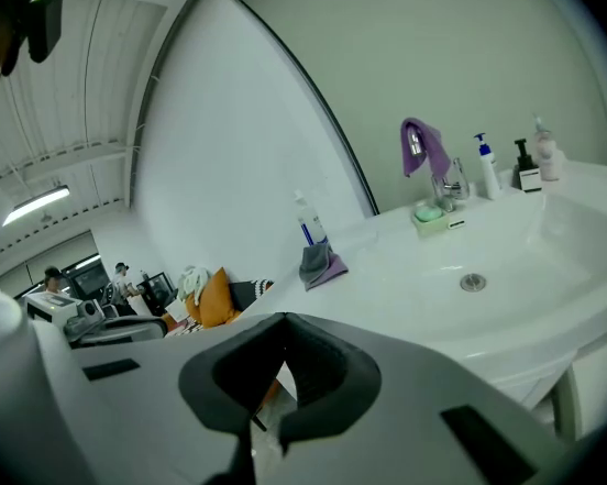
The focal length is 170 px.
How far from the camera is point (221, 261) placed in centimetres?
118.4

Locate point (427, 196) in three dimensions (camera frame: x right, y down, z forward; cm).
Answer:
(50.7, -18.1, 58.7)

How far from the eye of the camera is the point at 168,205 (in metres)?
1.356

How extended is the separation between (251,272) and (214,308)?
41.0 cm

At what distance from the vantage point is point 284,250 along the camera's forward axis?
83.4 centimetres

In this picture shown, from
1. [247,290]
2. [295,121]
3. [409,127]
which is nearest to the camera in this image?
[409,127]

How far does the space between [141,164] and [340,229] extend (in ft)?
8.560

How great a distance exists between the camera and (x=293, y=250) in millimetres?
805

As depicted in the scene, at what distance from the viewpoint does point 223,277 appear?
1.169 metres

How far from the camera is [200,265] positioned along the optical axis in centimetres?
143.0

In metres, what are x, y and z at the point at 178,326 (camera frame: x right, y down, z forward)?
(-1.357, 0.953, 1.449)

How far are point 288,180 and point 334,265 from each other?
42.2cm

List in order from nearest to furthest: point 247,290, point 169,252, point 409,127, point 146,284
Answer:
point 409,127 → point 247,290 → point 169,252 → point 146,284

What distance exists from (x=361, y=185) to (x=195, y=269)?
1.587 m

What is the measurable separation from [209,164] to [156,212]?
1535 millimetres

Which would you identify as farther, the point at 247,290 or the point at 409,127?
the point at 247,290

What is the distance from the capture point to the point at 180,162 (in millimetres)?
995

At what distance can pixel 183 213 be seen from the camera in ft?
4.084

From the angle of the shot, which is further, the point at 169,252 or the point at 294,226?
the point at 169,252

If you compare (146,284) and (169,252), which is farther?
(146,284)

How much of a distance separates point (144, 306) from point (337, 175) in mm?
3842

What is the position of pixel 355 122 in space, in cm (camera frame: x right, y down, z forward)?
(23.0, -50.0, 59.5)

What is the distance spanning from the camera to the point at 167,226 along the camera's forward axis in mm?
1569
